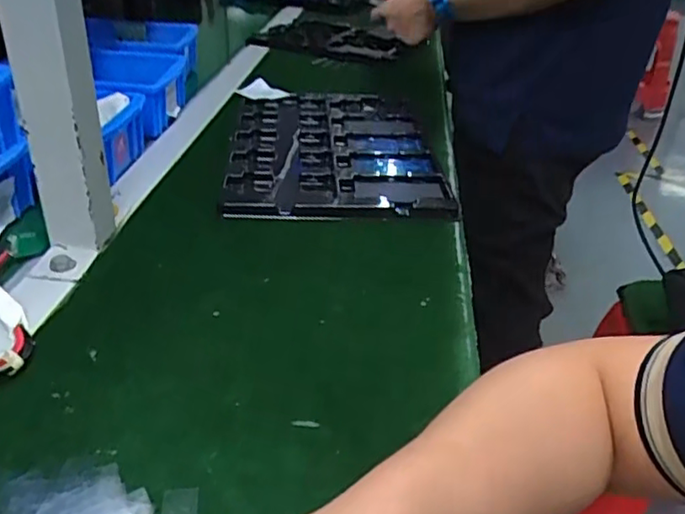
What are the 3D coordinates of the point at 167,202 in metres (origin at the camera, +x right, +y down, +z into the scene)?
(-0.158, -0.049, 0.561)

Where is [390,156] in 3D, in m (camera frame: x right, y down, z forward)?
(0.052, -0.111, 0.683)

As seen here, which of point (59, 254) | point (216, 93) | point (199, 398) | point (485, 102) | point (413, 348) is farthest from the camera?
point (216, 93)

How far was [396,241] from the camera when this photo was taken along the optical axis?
0.550 metres

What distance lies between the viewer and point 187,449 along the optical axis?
346 millimetres

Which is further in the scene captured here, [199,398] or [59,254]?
[59,254]

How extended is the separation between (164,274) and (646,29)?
59.4 cm

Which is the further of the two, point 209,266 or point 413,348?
point 209,266

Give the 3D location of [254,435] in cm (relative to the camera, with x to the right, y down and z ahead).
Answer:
(-5.1, 10.3, 35.6)

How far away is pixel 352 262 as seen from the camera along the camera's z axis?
521mm

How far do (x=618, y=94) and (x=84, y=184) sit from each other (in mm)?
613

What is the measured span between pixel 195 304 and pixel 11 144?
8.04 inches

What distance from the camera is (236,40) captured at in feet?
6.824

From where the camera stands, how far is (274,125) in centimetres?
72.8

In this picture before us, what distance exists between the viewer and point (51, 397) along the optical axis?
371 mm

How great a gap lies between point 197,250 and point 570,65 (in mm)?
450

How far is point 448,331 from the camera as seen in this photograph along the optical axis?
44.4 centimetres

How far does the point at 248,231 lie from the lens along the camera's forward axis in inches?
21.47

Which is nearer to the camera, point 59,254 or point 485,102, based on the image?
point 59,254

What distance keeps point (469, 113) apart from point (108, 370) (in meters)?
0.561

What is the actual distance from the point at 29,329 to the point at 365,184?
1.077 ft

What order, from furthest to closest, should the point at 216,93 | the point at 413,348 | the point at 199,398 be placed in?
the point at 216,93
the point at 413,348
the point at 199,398

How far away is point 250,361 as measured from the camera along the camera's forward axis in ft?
1.329
